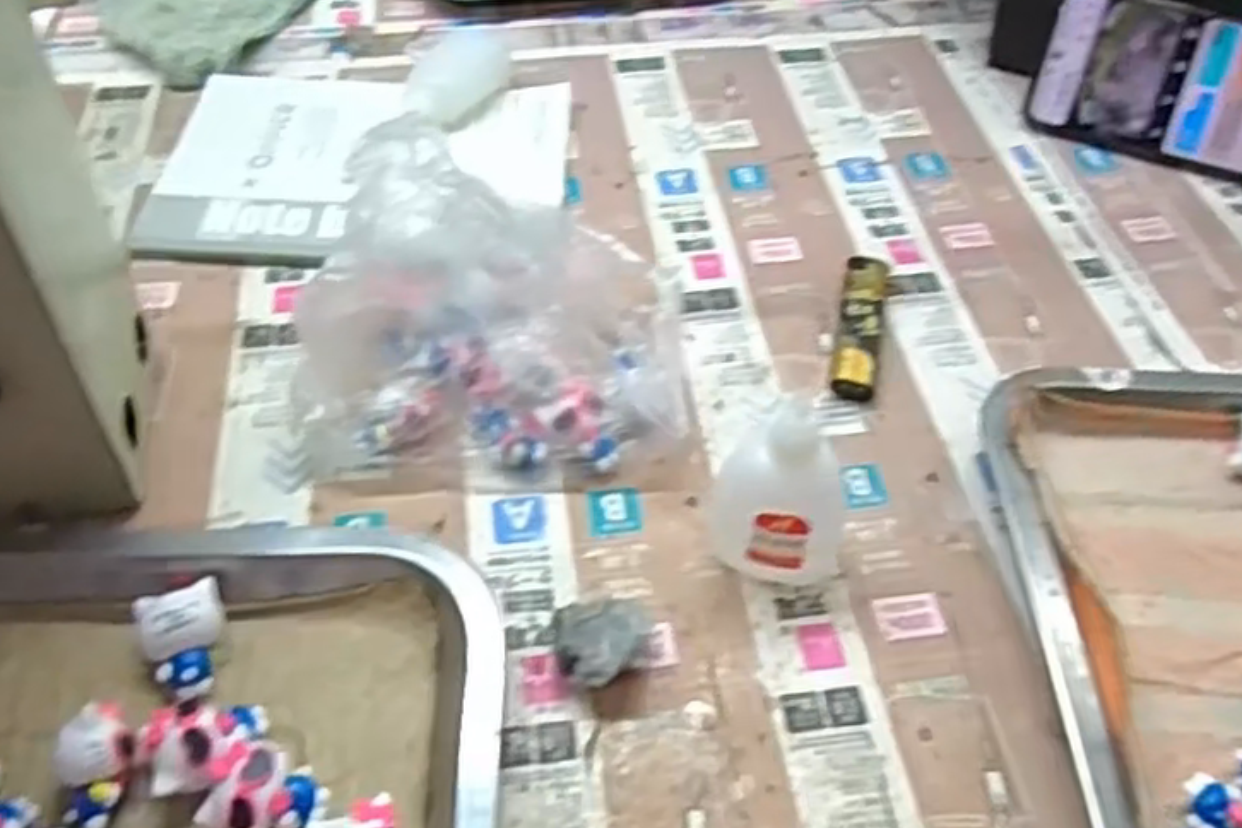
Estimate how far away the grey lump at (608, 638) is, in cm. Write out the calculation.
Edges: (551, 642), (651, 642)
True span ≈ 3.3 cm
Apparent span = 651 - 551 = 100 px
Focal length ≈ 1100 px
Depth = focal length × true span / apparent span = 1100 × 3.3 / 100 = 36.3 cm
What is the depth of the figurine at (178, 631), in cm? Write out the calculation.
Edges: (178, 586), (179, 703)
True span ≈ 3.9 cm
Apparent span = √((179 - 178)² + (703 - 586)²) = 117 px
Depth = focal length × true span / apparent span = 1100 × 3.9 / 117 = 36.7 cm
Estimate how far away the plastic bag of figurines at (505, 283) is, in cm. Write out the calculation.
Edges: (294, 317), (671, 315)
True span ≈ 14.8 cm
Apparent span = √((671 - 294)² + (317 - 315)²) = 377 px
Depth = focal length × true span / apparent span = 1100 × 14.8 / 377 = 43.2 cm
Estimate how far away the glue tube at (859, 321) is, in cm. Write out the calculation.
Edges: (868, 256), (850, 402)
True span ≈ 6.5 cm
Apparent span = √((868 - 850)² + (402 - 256)²) = 147 px
Depth = focal length × true span / apparent span = 1100 × 6.5 / 147 = 48.6 cm
